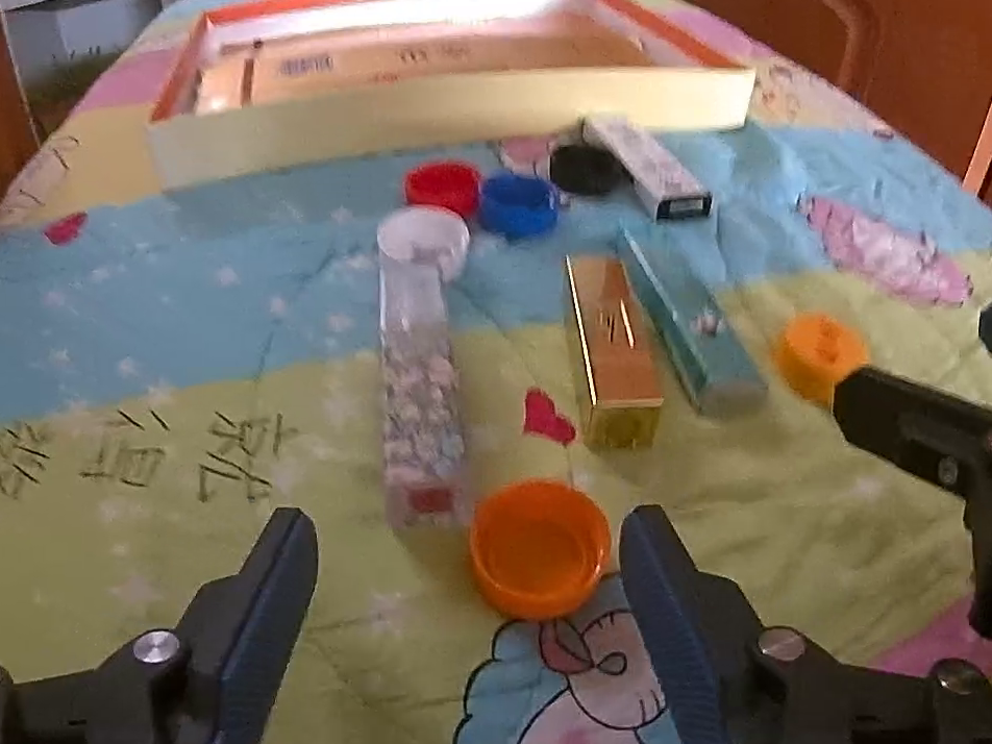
[request] What gripper opening do I need for the gold box at (x=614, y=350) in millimetres?
[reply] My estimate is 21 millimeters.
[request] Tell me which of the teal box at (x=692, y=319) and the shallow orange-rimmed tray sits nearer to the lens.
[reply] The nearer one is the teal box.
[request] Okay, the gold box at (x=614, y=350) versus the open orange cap: which one's closer to the camera?
[reply] The closer one is the open orange cap.
[request] Quick one: depth of the white box at (x=650, y=168) in millimetres?
[reply] It's about 248 millimeters away.
